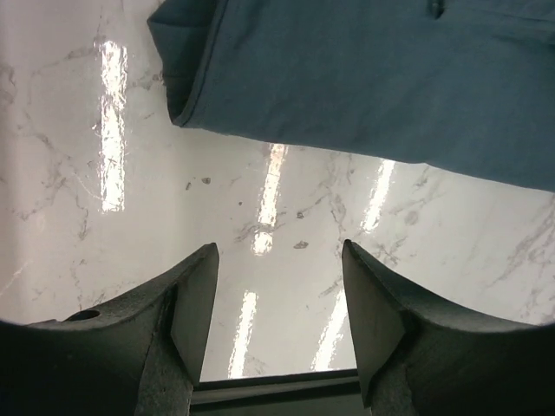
How far does the spot at (524, 269) lie from the point of view of this shot? about 339 mm
In this picture, how far from the camera is the spot at (530, 319)? about 382 mm
I want to know how far the spot at (192, 206) is from the camera. about 218 mm
Which is at a greater distance from the camera, the spot at (149, 361) or the spot at (233, 249)? the spot at (233, 249)
Taking depth into account, what's the distance between the spot at (532, 122) and the spot at (149, 361)? about 302 mm
The spot at (53, 94) vs the spot at (532, 122), which is nearer the lens? the spot at (53, 94)
